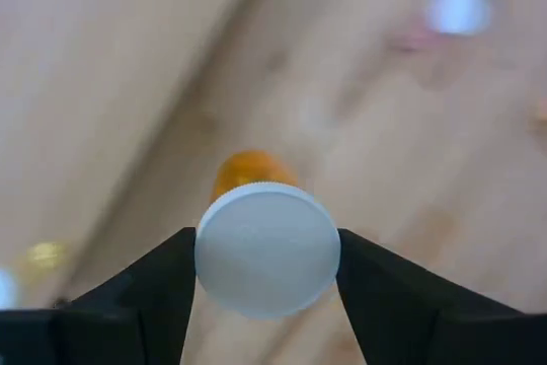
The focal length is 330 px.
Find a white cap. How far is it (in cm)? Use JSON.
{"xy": [265, 246], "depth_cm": 9.7}
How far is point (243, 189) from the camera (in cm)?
9.6
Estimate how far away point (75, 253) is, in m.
0.26
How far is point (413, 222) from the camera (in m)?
0.28
